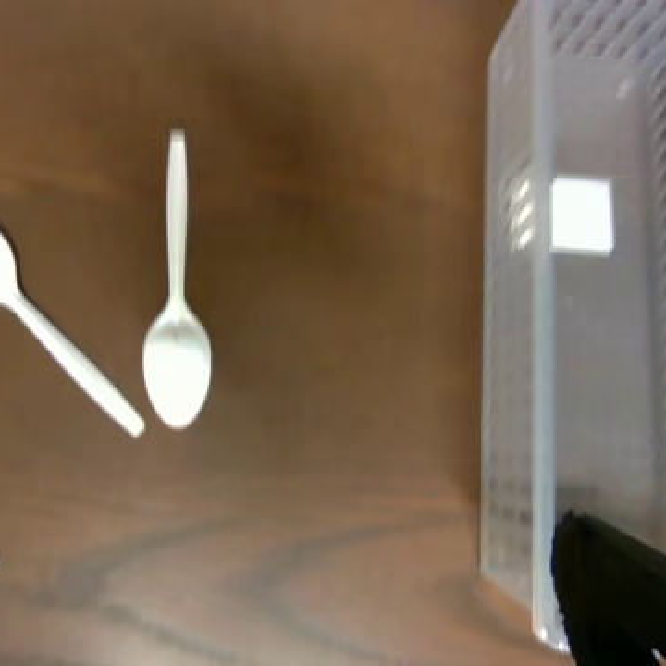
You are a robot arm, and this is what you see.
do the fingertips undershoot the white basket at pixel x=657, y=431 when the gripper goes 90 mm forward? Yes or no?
yes
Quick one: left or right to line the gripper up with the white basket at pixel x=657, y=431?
right
